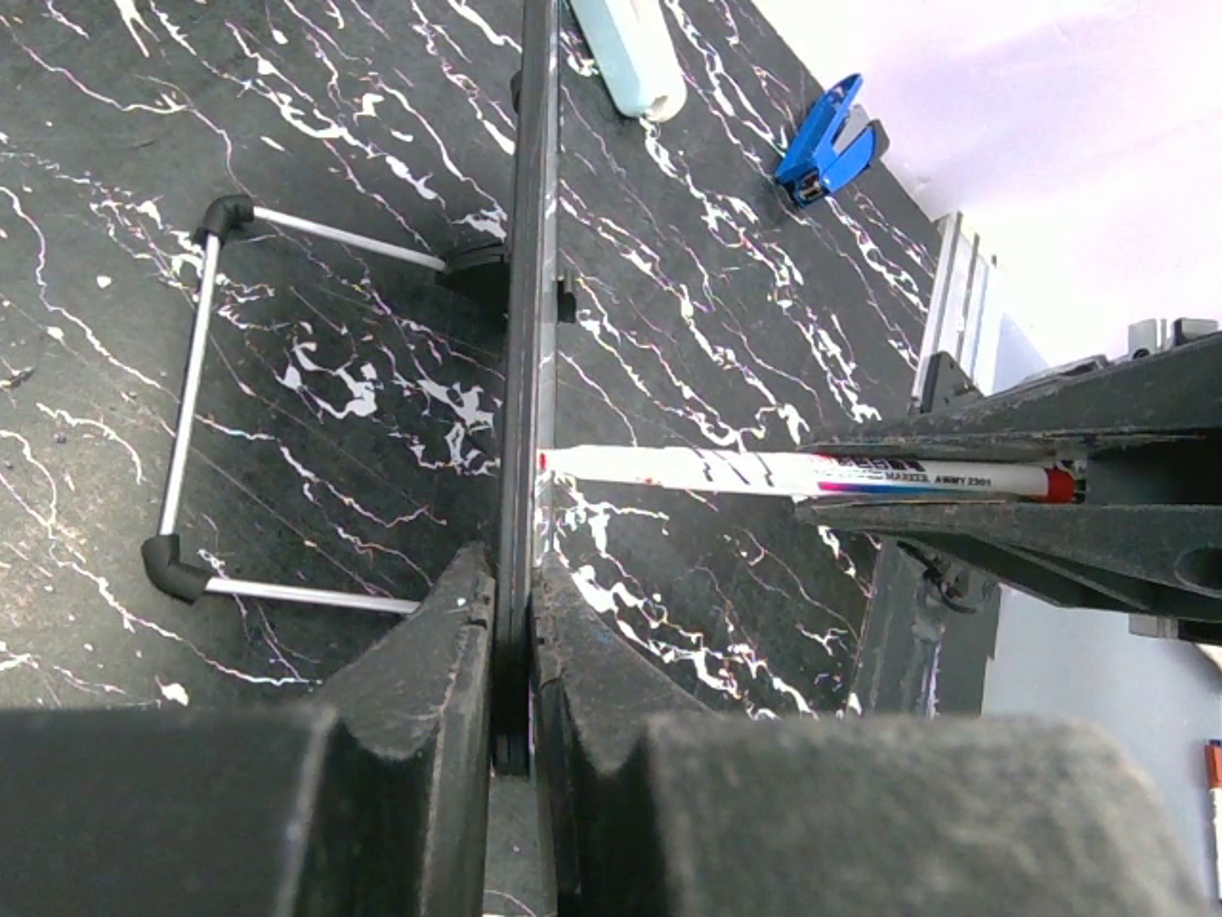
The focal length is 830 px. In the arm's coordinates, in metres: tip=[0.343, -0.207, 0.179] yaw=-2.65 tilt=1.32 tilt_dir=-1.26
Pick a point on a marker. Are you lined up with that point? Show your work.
Marker: at (810, 476)
Where the gripper would land if it went straight down: (225, 670)
Gap right in the image ≈ 0.079 m
Gap up in the image ≈ 0.031 m
Image right, in the arm's axes = (cos(yaw), sin(yaw)) = (cos(-2.65), sin(-2.65)) = (-0.882, -0.472)
Image up, in the arm's axes = (-sin(yaw), cos(yaw)) = (0.472, -0.882)
Move = gap right × image right + gap up × image up = 0.079 × (-0.882, -0.472) + 0.031 × (0.472, -0.882) = (-0.055, -0.065) m
Target = tip + move = (0.343, -0.207) + (-0.055, -0.065) = (0.288, -0.272) m
Length of the move = √((-0.055)² + (-0.065)²) = 0.085 m
Lined up (within 0.02 m)? 0.085 ≥ 0.02, so no
